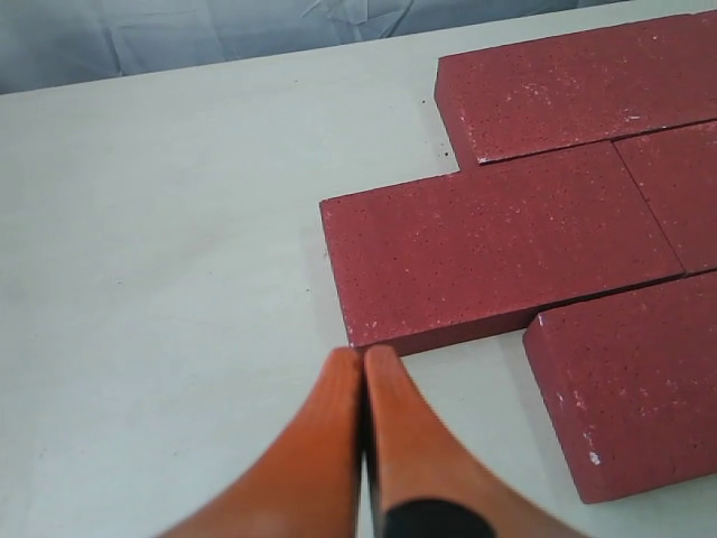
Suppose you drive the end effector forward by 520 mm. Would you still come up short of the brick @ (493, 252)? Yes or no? No.
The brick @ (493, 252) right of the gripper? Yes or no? Yes.
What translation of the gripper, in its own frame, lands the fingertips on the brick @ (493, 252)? 96 mm to the right, 73 mm down and 267 mm forward.
